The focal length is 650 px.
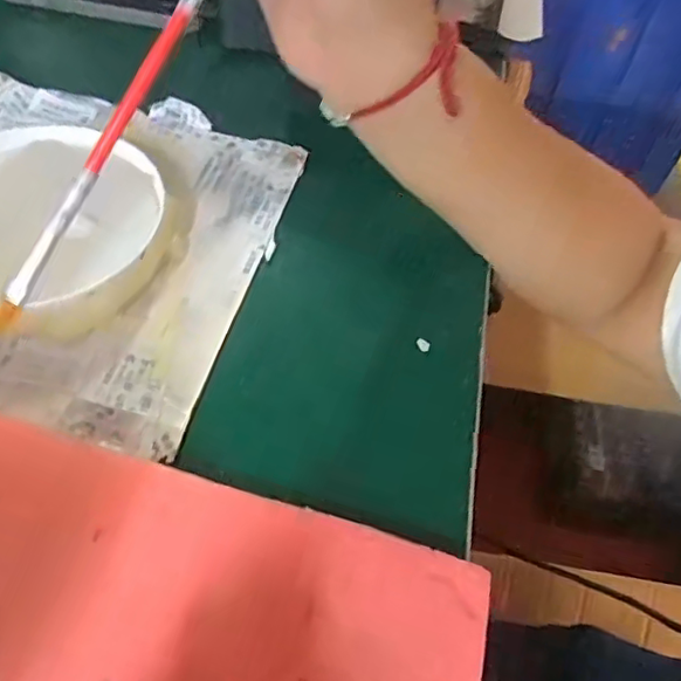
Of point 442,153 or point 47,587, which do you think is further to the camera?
point 442,153

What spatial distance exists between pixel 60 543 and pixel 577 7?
140.9cm

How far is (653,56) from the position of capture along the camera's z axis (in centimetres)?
128.2

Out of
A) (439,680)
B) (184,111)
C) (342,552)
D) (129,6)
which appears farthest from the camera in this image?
(129,6)

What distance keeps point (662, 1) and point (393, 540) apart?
134.4 centimetres

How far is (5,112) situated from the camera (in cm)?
36.1

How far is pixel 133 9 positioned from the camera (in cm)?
41.9

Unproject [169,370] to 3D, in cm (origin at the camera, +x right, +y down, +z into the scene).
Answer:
(-7.2, 1.2, 27.3)

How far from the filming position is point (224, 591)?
214 millimetres

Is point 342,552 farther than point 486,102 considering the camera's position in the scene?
No

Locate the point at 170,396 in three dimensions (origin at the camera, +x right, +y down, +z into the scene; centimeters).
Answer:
(-6.9, 2.2, 26.4)

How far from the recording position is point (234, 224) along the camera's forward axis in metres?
0.330

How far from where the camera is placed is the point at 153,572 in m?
0.216

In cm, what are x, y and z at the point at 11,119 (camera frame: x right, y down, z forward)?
(-18.7, -12.5, 35.9)

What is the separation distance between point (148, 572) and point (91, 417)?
0.211 feet

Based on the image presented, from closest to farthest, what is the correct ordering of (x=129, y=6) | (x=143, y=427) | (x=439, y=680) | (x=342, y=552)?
(x=439, y=680), (x=342, y=552), (x=143, y=427), (x=129, y=6)

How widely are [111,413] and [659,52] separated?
137.3cm

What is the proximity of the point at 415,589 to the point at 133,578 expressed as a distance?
9.2 cm

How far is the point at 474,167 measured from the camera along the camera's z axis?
0.281 metres

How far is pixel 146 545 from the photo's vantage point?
0.220 metres

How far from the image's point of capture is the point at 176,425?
0.257 metres

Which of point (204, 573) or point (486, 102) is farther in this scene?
point (486, 102)

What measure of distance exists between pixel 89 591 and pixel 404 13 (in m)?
0.220
